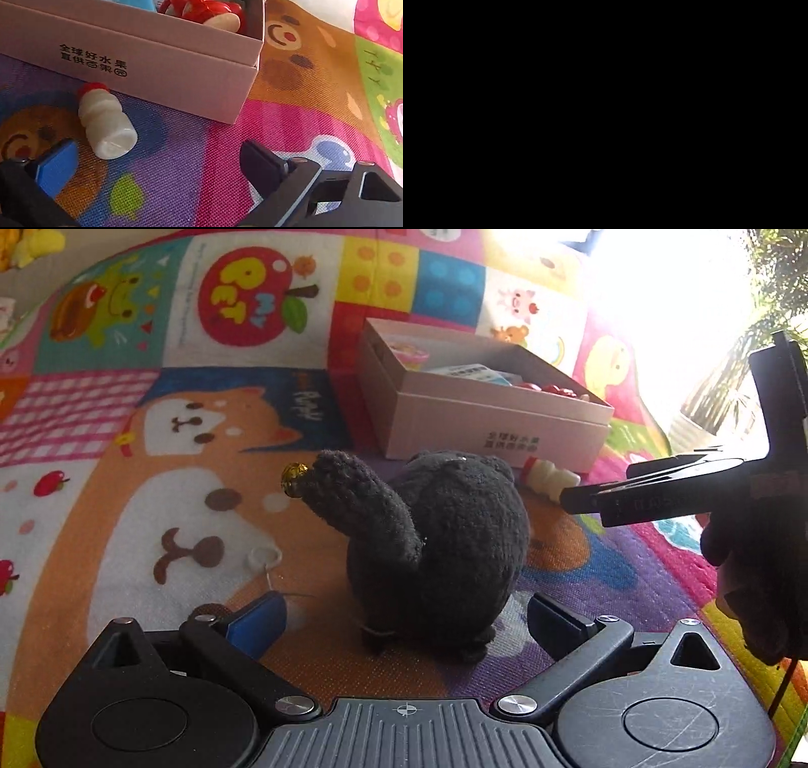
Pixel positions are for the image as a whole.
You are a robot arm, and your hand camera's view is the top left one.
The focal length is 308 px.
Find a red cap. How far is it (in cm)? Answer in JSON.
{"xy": [92, 87], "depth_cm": 18.9}
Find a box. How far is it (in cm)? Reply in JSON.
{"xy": [121, 55], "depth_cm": 19.0}
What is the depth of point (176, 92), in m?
0.198
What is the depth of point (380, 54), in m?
0.353
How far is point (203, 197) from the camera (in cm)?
16.3
